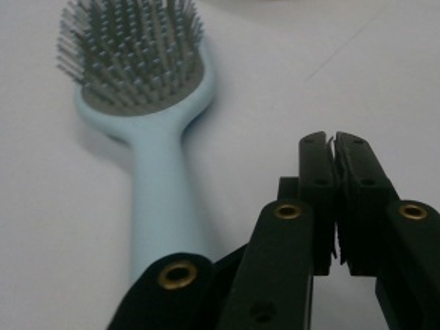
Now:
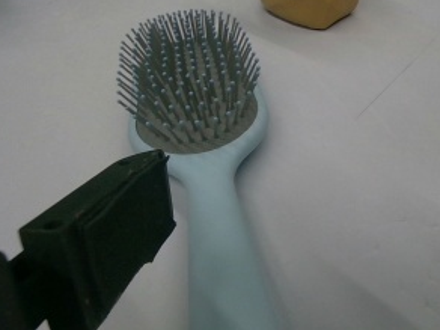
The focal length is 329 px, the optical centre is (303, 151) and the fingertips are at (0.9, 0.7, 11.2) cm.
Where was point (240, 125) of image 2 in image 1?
[186, 88]
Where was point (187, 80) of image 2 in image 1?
[128, 43]
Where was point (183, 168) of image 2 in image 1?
[127, 129]
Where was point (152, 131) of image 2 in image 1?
[98, 96]
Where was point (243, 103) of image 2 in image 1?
[188, 66]
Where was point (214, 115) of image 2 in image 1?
[156, 76]
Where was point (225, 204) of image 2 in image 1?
[168, 161]
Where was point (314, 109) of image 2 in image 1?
[265, 73]
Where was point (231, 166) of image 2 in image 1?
[176, 126]
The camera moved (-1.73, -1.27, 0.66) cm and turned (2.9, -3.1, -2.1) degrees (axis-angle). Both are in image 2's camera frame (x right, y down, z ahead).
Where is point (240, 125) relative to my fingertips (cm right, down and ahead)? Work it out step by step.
In image 1: (186, 88)
Lens distortion: small
Without the rotation = (186, 88) rotated by (-2.9, 3.1, 2.1) degrees = (209, 102)
Shift in x = 209 - 240 = -31 px
Pixels from centre = 209 - 303 = -94 px
Depth = (focal length * move right - pixels from centre * move ahead) / shift = (329 * (-1.73) - (-94) * 0.66) / (-31) = (-569.17 - (-62.04)) / (-31) = -507.13 / (-31) = 16.4 cm
Right of the camera = (x - centre x) * depth / focal length = (240 - 303) * 16.4 / 329 = -3.1 cm
Down from the camera = (y - centre y) * depth / focal length = (125 - 151) * 16.4 / 329 = -1.3 cm
Offset = (right, down, depth) - fingertips = (-3.1, -1.3, 16.4) - (0.9, 0.7, 11.2) = (-4.0, -2.0, 5.2) cm
Between the fingers? no
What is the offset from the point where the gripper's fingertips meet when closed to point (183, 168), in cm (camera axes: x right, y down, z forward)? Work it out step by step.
In image 1: (127, 129)
Lens distortion: small
Without the rotation = (127, 129) rotated by (-2.9, 3.1, 2.1) degrees = (150, 140)
Shift in x = 150 - 183 = -33 px
Pixels from centre = 150 - 303 = -153 px
Depth = (focal length * move right - pixels from centre * move ahead) / shift = (329 * (-1.73) - (-153) * 0.66) / (-33) = (-569.17 - (-100.98)) / (-33) = -468.19 / (-33) = 14.2 cm
Right of the camera = (x - centre x) * depth / focal length = (183 - 303) * 14.2 / 329 = -5.2 cm
Down from the camera = (y - centre y) * depth / focal length = (168 - 151) * 14.2 / 329 = 0.7 cm
Offset = (right, down, depth) - fingertips = (-5.2, 0.7, 14.2) - (0.9, 0.7, 11.2) = (-6.1, 0.0, 3.0) cm
Between the fingers? no
